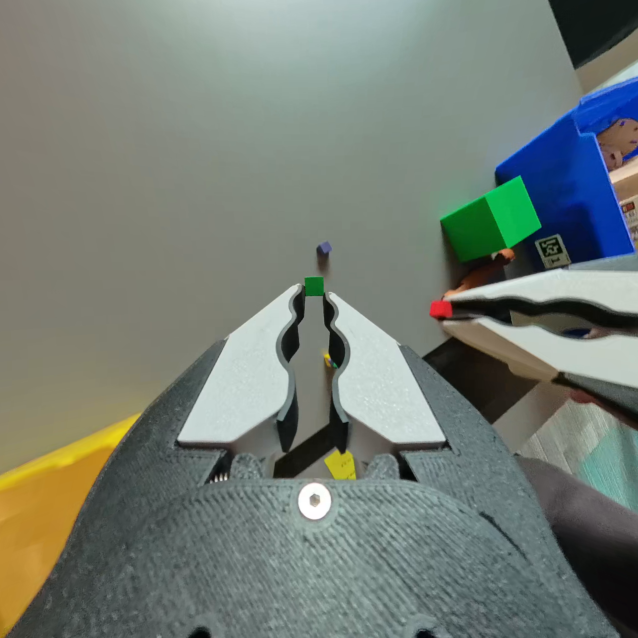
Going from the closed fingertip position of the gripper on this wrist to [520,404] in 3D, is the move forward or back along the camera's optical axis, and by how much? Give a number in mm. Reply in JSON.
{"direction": "forward", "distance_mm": 201}

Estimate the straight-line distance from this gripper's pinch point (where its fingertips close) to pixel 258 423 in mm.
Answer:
95

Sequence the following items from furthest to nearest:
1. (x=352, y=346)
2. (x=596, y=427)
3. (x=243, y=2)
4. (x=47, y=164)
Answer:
(x=596, y=427), (x=243, y=2), (x=47, y=164), (x=352, y=346)

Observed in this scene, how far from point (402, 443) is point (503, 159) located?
0.457 m

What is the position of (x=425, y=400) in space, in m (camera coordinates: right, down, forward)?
(0.030, 0.023, 0.075)

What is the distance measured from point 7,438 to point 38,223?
0.159 metres

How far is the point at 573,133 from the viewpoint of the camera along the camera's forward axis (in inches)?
10.77

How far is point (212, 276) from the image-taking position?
0.242 meters

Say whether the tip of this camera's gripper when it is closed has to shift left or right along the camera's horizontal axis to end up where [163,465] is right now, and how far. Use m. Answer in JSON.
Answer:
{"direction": "left", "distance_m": 0.034}

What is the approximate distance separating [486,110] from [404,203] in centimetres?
19.9

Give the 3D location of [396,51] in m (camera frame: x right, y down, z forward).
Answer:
(0.092, -0.319, 0.319)

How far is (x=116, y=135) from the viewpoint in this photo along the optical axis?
0.223 meters

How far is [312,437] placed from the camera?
0.263m

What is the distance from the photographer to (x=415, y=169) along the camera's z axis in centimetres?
31.9

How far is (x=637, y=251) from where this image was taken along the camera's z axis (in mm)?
291

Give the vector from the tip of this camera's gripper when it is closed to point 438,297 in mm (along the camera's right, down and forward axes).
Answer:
(143, -11, 168)

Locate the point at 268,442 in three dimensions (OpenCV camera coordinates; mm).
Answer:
(-13, 32, 69)

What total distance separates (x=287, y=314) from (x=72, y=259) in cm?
21.0

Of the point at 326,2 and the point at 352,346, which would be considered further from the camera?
the point at 326,2

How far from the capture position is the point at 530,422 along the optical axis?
35.7cm

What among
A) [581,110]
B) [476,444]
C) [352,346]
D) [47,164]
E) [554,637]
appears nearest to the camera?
[554,637]

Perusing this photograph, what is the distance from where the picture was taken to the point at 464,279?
0.320 m

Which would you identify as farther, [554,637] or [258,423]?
[258,423]

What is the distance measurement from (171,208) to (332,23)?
0.903 feet

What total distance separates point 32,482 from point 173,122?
0.305 metres

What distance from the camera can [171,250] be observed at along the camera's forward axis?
23.2 cm

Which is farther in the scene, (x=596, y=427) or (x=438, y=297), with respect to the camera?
(x=596, y=427)
